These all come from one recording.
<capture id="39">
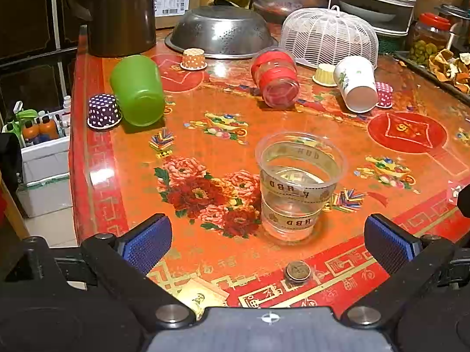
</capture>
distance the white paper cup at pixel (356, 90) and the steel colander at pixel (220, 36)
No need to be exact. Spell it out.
twelve inches
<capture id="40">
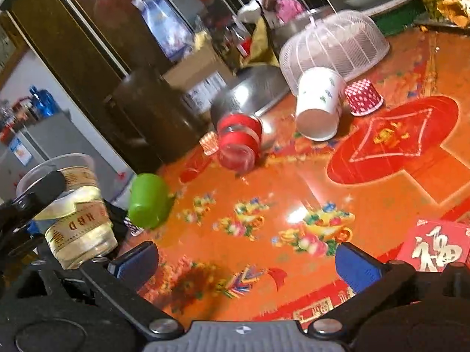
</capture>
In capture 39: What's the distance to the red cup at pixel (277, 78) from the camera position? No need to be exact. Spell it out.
eighteen inches
